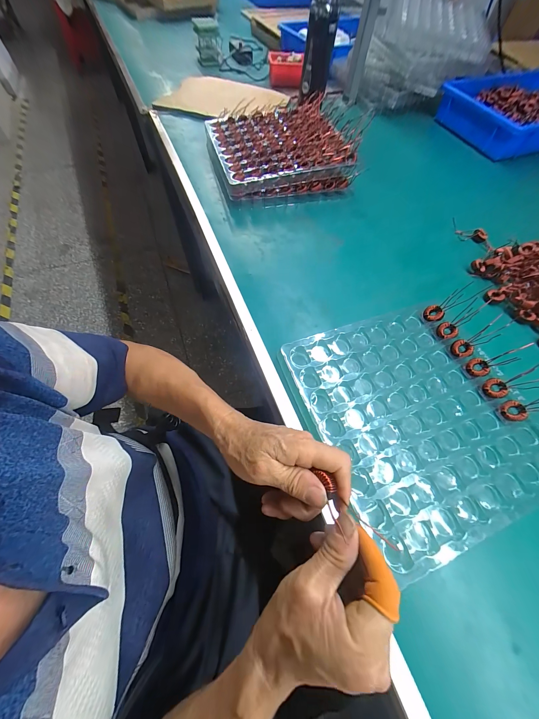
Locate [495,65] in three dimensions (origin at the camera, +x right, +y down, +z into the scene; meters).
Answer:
(0.931, -1.211, 1.037)

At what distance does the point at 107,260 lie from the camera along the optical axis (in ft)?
4.530

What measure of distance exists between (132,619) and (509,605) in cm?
36.1

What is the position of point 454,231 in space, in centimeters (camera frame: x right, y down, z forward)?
(39.4, -27.2, 53.7)

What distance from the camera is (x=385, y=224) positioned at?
1.801ft

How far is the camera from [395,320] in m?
0.404

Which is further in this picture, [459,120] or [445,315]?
[459,120]

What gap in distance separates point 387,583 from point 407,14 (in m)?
1.443

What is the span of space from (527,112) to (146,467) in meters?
1.369

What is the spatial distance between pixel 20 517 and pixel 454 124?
1203 millimetres

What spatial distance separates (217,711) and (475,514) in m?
0.305

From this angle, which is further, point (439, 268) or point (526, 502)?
point (439, 268)

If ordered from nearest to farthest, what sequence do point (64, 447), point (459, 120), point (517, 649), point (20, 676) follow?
point (20, 676) → point (64, 447) → point (517, 649) → point (459, 120)

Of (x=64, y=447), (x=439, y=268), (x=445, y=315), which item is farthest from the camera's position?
(x=439, y=268)

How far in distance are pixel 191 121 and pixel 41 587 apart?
35.41 inches

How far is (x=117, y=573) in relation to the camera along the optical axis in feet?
0.684

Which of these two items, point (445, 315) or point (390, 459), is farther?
point (445, 315)

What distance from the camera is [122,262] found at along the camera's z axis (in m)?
1.393

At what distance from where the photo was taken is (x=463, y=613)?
24.9 cm

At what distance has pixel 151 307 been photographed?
1284 mm

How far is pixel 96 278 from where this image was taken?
1.294 metres

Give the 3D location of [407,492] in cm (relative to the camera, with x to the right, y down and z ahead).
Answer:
(16.0, 15.4, 29.2)

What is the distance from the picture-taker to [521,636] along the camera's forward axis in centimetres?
24.4
